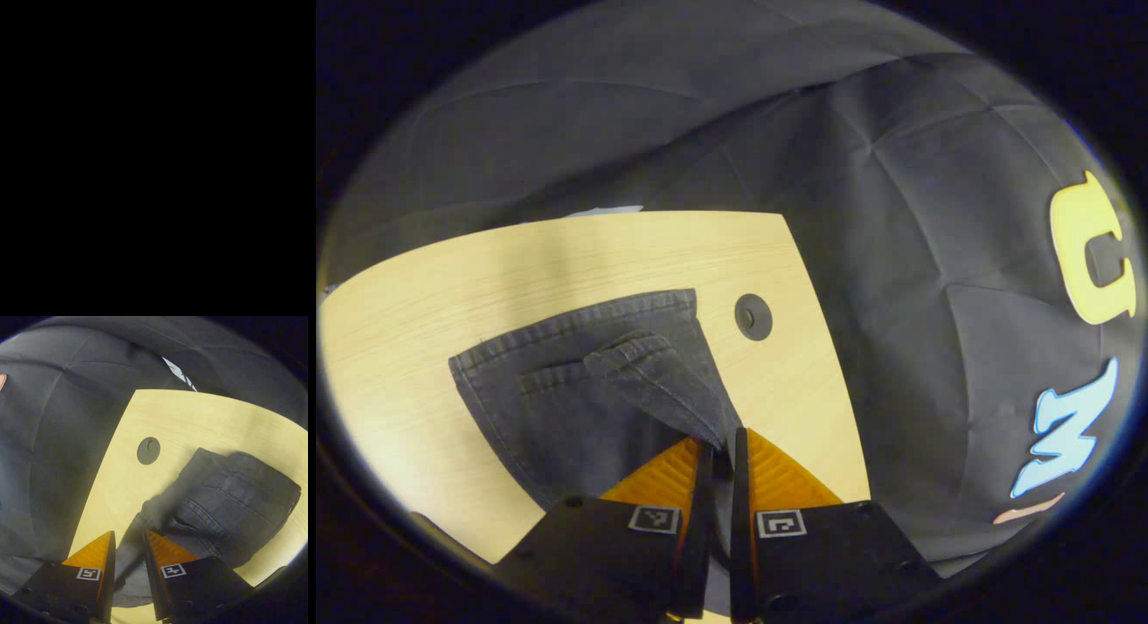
Query: Compare the depth of the surface at (x=125, y=464) and the surface at (x=220, y=443). Which is farther?
Result: the surface at (x=125, y=464)
Query: How big is the depth gap between the surface at (x=117, y=472) and the surface at (x=142, y=481)? Round it.
Result: 6cm
Query: For my depth test, please say which of the surface at (x=125, y=399) and the surface at (x=170, y=420) is the farther object.
Result: the surface at (x=125, y=399)
Query: Please tell me the depth of the surface at (x=178, y=409) as seen from the camera. Round it.
Result: 23cm
Query: How far apart are the surface at (x=142, y=481) and the surface at (x=125, y=399) in real space, point to point? Round it.
Result: 43cm
Query: Find the real distance, not the image one, between the surface at (x=117, y=472) and the surface at (x=170, y=420). Round it.
Result: 18cm
